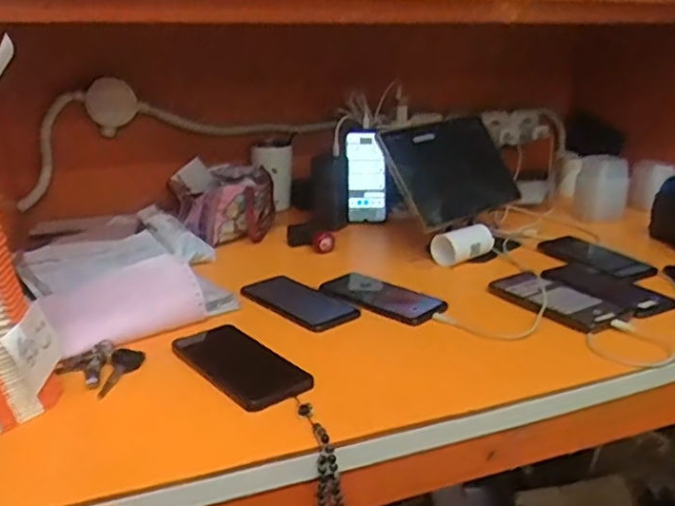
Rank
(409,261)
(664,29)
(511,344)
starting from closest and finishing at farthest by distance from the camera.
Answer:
(511,344)
(409,261)
(664,29)

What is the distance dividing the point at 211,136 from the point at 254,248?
0.265m

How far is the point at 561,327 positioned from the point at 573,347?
0.045 meters

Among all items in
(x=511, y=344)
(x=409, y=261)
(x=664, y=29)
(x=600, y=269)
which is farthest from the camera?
(x=664, y=29)

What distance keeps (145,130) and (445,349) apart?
2.329 feet

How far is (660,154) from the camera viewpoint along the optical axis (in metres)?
1.807

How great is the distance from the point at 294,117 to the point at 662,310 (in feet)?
2.512

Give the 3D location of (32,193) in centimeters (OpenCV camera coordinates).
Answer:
(-55.0, -10.8, 113.7)

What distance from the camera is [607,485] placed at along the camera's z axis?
1.175m

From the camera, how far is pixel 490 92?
1488 mm

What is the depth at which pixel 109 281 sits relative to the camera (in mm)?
712

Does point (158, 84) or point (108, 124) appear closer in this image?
point (108, 124)

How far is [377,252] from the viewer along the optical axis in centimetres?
107.5

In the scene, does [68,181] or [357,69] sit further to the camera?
[357,69]

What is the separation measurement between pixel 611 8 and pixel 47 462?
98.3 cm

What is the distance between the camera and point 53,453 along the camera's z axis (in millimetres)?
537

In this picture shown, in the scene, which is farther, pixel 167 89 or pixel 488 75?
pixel 488 75

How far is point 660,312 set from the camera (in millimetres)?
773

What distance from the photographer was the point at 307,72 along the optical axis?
3.777 feet

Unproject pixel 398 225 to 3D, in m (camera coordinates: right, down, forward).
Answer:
(0.113, -0.050, 1.174)

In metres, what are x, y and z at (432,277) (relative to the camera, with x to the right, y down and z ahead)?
(0.139, 0.036, 0.927)

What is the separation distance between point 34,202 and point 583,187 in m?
1.026

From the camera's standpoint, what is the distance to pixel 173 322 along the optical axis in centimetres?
72.5
